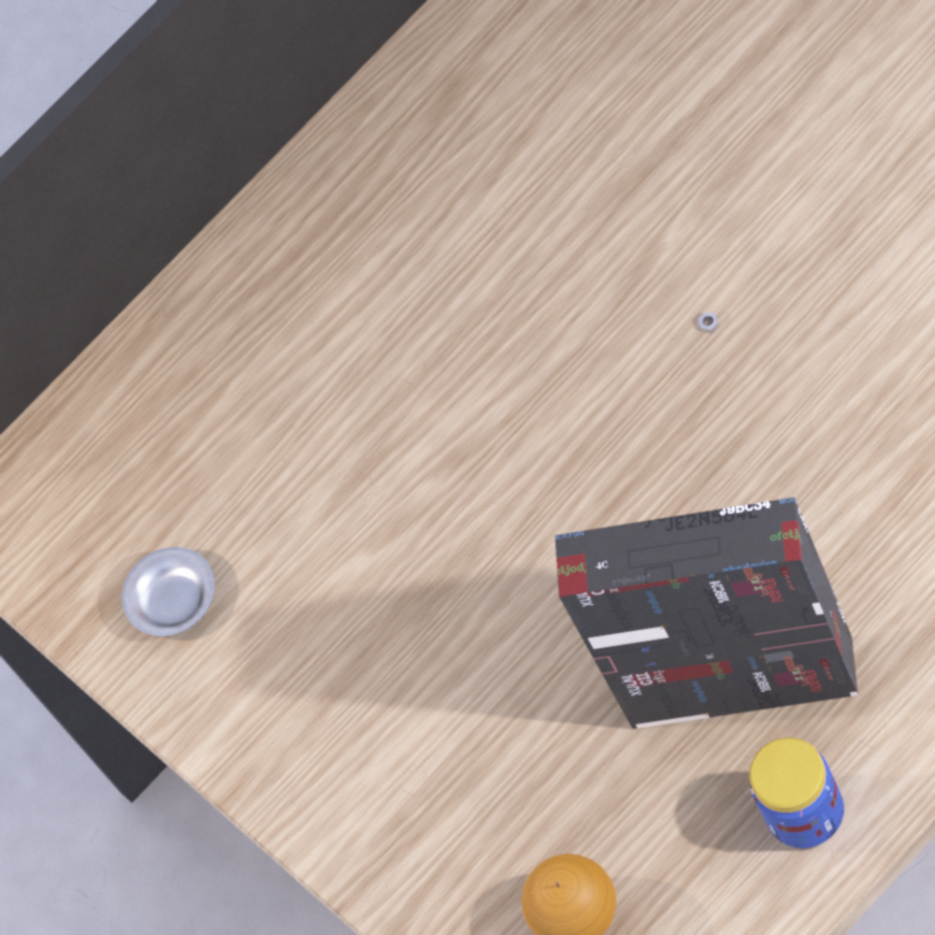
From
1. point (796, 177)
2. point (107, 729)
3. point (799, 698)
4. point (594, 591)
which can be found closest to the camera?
point (594, 591)

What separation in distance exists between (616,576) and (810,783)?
0.25 meters

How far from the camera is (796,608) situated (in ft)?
10.67

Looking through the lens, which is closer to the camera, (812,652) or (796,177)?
(812,652)

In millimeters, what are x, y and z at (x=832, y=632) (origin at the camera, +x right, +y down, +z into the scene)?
(298, 135, 3304)

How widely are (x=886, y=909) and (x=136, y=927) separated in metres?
0.79

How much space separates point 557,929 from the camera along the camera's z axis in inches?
130.93

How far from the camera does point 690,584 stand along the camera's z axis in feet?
10.51

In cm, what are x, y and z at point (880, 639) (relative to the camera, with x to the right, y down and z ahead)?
(35.0, 14.5, 343.2)

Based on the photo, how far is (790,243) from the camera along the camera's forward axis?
3.62m

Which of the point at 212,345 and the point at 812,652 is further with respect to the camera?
the point at 212,345

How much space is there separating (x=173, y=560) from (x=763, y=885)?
631 mm

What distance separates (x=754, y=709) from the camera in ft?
11.24

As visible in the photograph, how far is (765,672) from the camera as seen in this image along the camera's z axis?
336.2 centimetres

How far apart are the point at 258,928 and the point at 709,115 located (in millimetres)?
1040

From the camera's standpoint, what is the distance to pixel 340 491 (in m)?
3.62

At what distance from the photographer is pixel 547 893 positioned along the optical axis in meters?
3.33
